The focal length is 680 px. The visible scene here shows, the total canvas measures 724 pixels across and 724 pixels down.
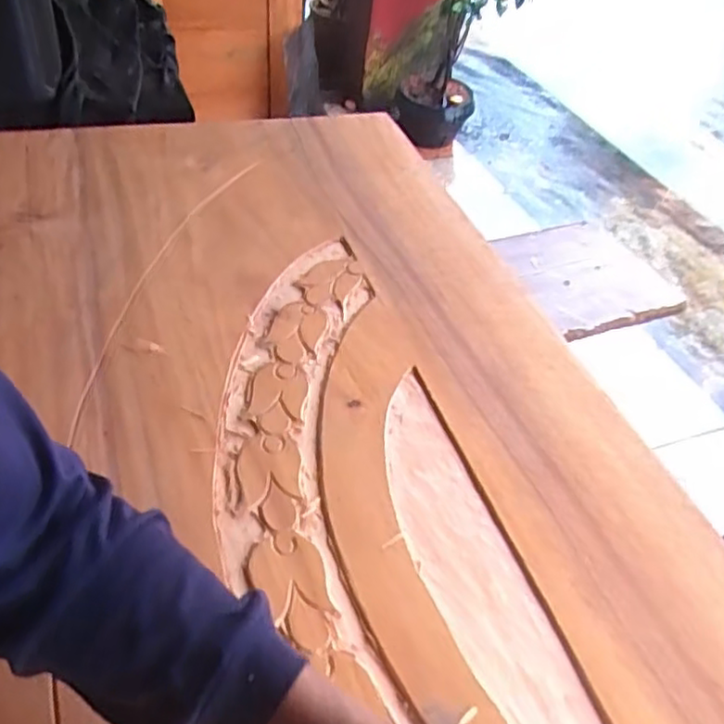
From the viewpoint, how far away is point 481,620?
53.4 centimetres

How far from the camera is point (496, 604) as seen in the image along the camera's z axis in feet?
1.787

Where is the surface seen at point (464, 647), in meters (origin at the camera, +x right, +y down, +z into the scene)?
(0.075, 0.210, 0.518)

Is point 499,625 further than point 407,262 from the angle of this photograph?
No

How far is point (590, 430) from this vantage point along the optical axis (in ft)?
2.225

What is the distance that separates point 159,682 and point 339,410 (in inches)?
13.21

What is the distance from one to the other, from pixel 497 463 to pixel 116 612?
0.384 metres

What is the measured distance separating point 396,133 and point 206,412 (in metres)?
0.607

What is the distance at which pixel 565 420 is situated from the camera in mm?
685

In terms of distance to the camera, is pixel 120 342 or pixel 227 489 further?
pixel 120 342

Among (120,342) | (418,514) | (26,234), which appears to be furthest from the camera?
(26,234)

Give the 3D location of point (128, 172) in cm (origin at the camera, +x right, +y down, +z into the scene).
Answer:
(-30.5, -24.7, 85.9)

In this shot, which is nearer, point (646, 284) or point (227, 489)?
point (227, 489)

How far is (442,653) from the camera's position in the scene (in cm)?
51.1

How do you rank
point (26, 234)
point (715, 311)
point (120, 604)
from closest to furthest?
1. point (120, 604)
2. point (26, 234)
3. point (715, 311)

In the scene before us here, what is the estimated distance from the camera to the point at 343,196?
2.963 feet

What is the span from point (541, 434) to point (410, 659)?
261mm

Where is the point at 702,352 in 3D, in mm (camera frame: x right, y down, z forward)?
(1098, -34, 2248)

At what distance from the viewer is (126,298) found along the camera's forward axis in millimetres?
690

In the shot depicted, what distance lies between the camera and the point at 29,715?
1.387 ft

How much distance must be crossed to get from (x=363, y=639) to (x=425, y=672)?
0.048m

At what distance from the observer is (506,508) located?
0.606m

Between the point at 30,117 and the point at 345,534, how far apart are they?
78.5 centimetres
